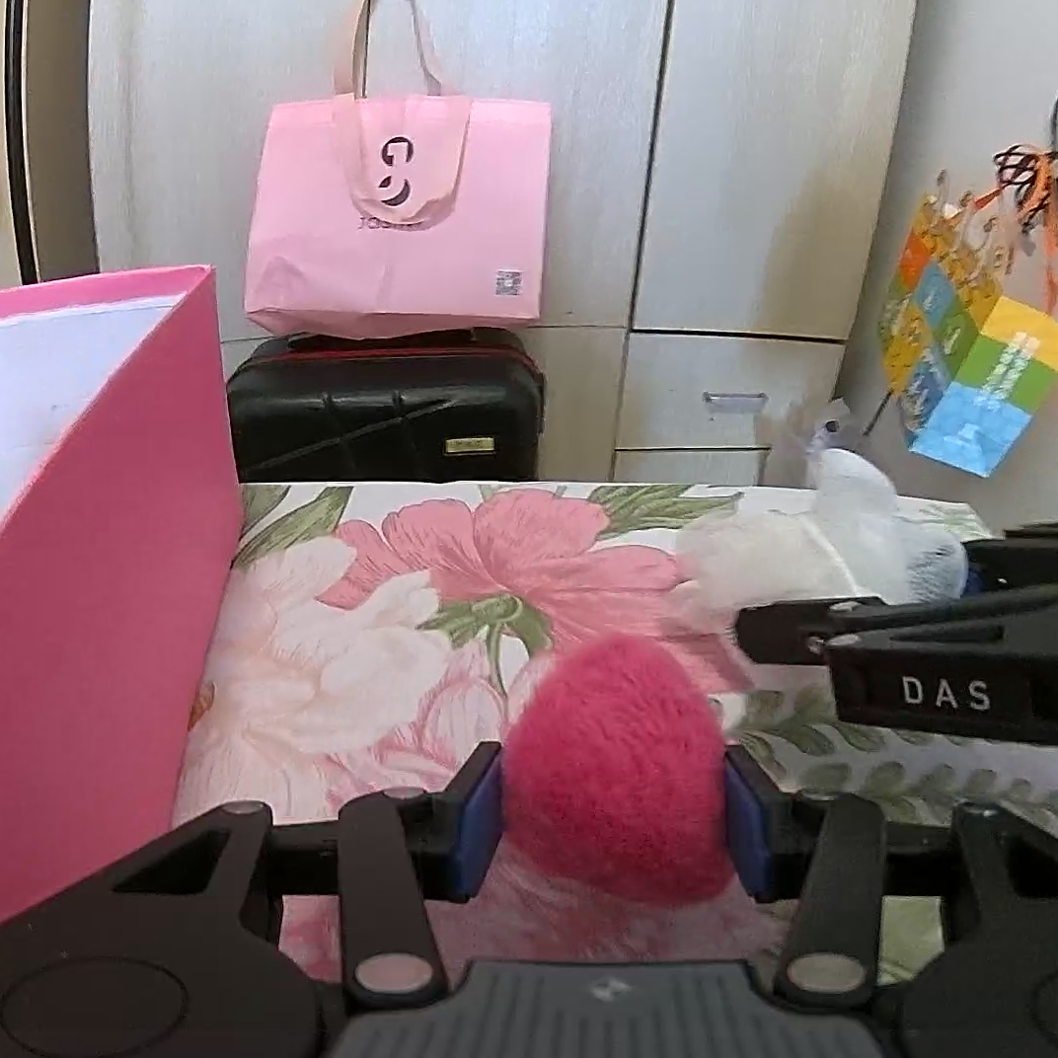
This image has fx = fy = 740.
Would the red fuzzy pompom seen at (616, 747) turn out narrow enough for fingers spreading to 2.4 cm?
No
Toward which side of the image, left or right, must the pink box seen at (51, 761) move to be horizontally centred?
right
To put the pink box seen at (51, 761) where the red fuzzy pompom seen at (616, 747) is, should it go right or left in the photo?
right
